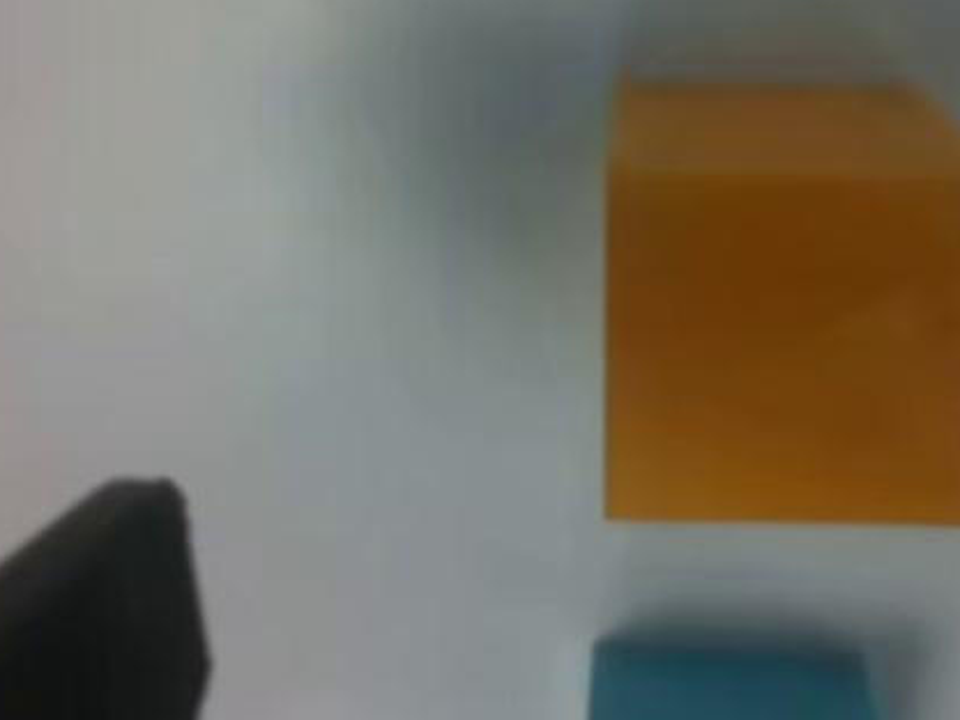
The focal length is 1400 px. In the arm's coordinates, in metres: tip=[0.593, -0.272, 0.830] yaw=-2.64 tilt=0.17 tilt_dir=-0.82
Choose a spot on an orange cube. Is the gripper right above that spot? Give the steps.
Orange cube: at (797, 242)
Spot straight below the gripper: (661, 378)
Error right in the picture ~ 0.014 m
Error up in the picture ~ 0.016 m
Picture right, in the arm's axes = (cos(yaw), sin(yaw)) = (cos(-2.64), sin(-2.64)) = (-0.877, -0.481)
Picture up, in the arm's axes = (-sin(yaw), cos(yaw)) = (0.481, -0.877)
Move = error right * picture right + error up * picture up = 0.014 * (-0.877, -0.481) + 0.016 * (0.481, -0.877) = (-0.005, -0.021) m
Target = tip + move = (0.593, -0.272) + (-0.005, -0.021) = (0.588, -0.293) m
Length of the move = sqrt((-0.005)**2 + (-0.021)**2) = 0.022 m
Lined up (within 0.02 m)? 0.022 >= 0.02, so no
